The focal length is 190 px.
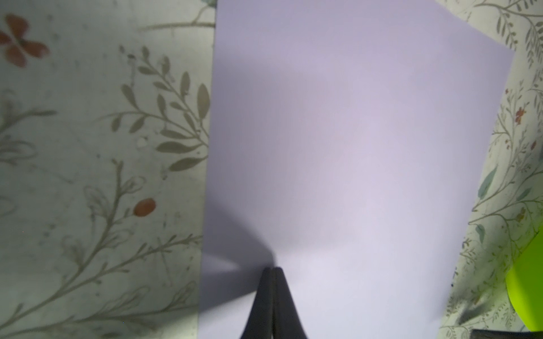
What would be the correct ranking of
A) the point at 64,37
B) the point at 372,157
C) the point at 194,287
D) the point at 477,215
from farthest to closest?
the point at 477,215 → the point at 372,157 → the point at 194,287 → the point at 64,37

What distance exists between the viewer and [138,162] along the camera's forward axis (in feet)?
0.234

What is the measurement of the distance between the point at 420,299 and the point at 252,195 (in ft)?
0.556

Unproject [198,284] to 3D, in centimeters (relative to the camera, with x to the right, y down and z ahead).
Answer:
(-3.3, 4.9, 8.6)

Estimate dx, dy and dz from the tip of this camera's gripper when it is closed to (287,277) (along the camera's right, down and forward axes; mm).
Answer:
(9, 4, 7)

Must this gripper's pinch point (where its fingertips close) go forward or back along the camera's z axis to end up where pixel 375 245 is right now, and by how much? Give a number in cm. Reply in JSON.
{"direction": "forward", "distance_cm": 2.6}

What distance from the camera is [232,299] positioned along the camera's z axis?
93 millimetres

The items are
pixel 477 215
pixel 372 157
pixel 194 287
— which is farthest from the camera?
pixel 477 215

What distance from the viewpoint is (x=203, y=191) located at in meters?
0.081

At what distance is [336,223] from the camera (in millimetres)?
107

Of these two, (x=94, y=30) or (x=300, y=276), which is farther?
(x=300, y=276)

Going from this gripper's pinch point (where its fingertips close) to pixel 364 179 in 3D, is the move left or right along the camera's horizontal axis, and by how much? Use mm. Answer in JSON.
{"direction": "right", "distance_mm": 53}

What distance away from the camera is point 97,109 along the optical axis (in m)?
0.065

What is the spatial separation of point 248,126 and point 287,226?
0.050 metres

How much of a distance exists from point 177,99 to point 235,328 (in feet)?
0.347

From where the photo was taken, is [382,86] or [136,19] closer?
[136,19]

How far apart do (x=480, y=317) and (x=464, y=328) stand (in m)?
0.029

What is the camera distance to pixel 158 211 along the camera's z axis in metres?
0.077

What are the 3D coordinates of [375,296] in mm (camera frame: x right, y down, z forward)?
(72, 82, 131)

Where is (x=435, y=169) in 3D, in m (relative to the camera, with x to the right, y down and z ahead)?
(0.112, 0.001, 0.130)

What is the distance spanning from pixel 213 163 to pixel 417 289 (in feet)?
0.590

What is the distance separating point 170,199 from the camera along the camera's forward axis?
0.254 feet

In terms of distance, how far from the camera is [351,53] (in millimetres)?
92

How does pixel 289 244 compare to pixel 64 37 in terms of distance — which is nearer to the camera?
pixel 64 37

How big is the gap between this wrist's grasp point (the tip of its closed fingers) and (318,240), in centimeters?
3.0

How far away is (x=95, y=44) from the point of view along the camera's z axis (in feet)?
0.202
